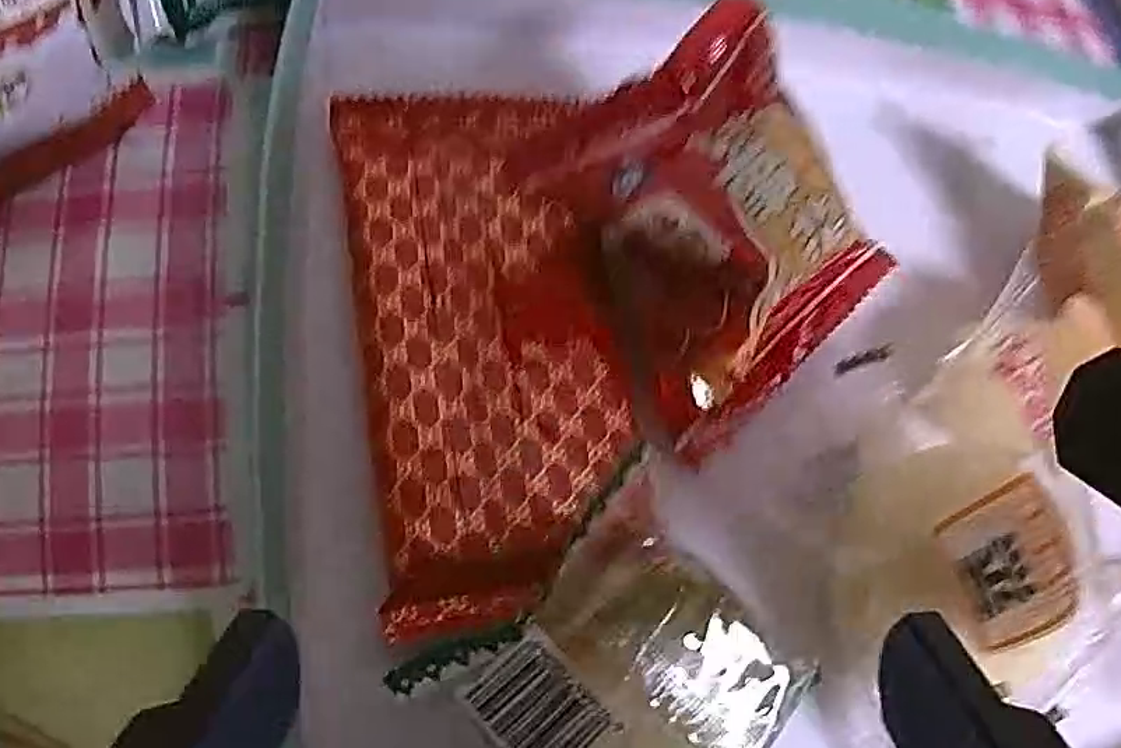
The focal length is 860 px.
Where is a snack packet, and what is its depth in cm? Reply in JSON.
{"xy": [699, 175], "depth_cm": 15.5}
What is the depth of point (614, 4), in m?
0.213
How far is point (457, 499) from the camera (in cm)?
16.1
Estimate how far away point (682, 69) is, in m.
0.166
